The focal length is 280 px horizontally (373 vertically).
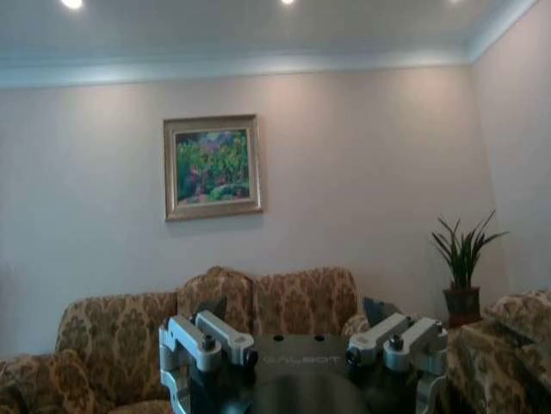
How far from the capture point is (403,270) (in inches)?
94.22

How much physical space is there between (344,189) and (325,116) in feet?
1.709

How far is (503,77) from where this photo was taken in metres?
2.438

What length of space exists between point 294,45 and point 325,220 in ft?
3.926

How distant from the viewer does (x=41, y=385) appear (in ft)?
4.397

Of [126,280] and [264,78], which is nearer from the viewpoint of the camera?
[126,280]

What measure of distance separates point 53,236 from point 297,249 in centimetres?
190.3

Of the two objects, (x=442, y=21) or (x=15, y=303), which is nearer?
(x=15, y=303)

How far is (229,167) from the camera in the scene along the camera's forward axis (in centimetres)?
235.0

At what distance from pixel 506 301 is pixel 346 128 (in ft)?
5.349

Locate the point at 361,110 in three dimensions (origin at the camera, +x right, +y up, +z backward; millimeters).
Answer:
(749, 689, -2551)

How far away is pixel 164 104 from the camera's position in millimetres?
2371

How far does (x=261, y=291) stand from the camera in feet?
6.465

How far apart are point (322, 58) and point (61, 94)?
2.250m

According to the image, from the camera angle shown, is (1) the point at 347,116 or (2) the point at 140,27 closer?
(2) the point at 140,27

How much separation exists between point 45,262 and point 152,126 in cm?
112.0

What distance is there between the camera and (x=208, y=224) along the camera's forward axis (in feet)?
7.505

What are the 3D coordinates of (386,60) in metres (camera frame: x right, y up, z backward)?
(1.019, 1.067, -2.634)

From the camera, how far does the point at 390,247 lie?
7.903ft

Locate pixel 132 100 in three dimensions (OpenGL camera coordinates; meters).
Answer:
(-1.244, 0.704, -2.351)

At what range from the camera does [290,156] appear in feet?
7.964
